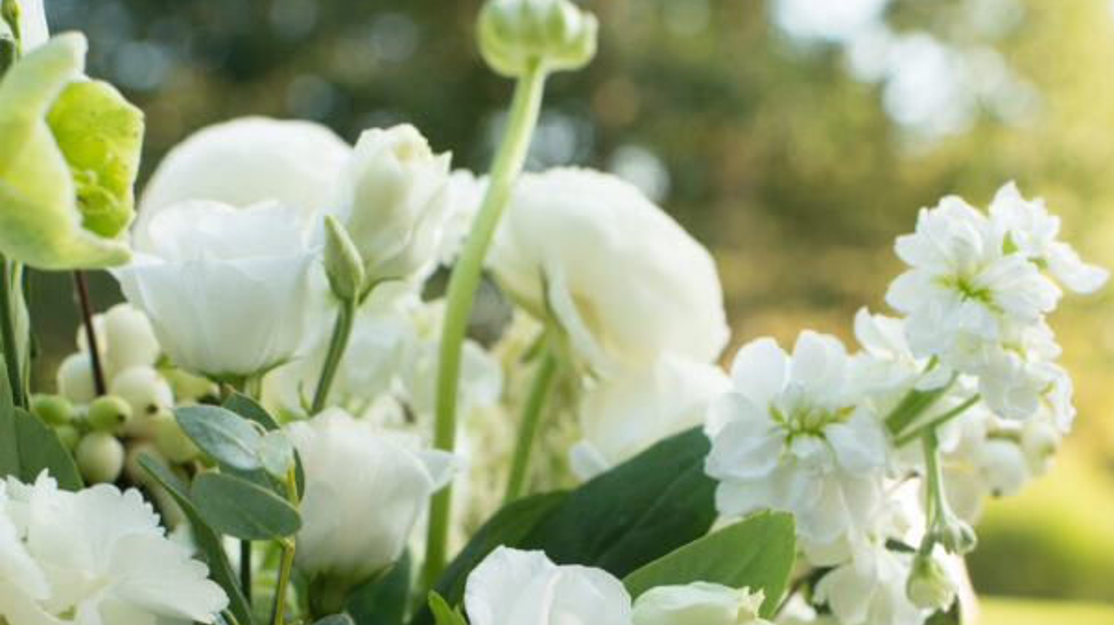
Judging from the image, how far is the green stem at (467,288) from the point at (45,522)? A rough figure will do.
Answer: 14 centimetres.
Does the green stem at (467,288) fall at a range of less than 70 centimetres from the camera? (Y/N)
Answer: Y.
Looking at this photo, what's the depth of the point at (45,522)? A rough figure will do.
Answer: 47 centimetres.
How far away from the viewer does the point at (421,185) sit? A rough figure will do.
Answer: 53 centimetres.
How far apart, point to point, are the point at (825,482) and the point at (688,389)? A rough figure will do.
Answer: 7 centimetres.
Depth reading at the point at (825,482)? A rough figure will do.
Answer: 51 centimetres.
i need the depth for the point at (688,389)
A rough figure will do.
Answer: 57 centimetres.
